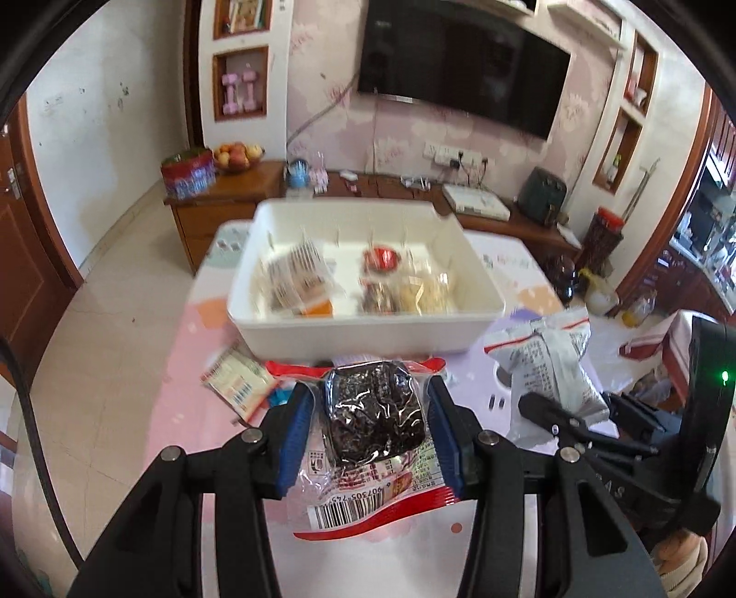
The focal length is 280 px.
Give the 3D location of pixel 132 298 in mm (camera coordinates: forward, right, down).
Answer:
(1146, -1260, -71)

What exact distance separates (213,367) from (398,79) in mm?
1379

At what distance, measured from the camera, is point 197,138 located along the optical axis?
2078 mm

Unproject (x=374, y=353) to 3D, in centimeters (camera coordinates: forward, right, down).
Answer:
(33.0, 1.0, 4.8)

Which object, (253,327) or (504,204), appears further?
(504,204)

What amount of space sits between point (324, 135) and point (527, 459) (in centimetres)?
154.8

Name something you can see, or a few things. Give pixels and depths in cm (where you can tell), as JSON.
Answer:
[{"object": "wooden cabinet", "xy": [220, 202], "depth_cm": 98.0}, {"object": "white bin", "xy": [368, 336], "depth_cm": 29.8}, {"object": "fruit bowl", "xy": [237, 155], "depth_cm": 101.3}, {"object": "wall television", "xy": [460, 69]}, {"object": "dark cake", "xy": [375, 414], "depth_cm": 9.4}]

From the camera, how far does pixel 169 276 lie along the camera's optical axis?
1274mm

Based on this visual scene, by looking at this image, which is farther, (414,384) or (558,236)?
(558,236)

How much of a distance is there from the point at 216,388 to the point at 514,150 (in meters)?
1.750

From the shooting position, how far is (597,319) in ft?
4.692

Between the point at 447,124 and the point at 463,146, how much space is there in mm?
161

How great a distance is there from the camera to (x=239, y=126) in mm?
1072

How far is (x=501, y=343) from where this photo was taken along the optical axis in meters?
0.194

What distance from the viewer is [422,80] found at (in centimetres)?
97.9

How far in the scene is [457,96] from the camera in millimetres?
1031

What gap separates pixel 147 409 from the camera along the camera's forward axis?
0.816 meters

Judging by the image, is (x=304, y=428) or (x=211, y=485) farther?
(x=304, y=428)
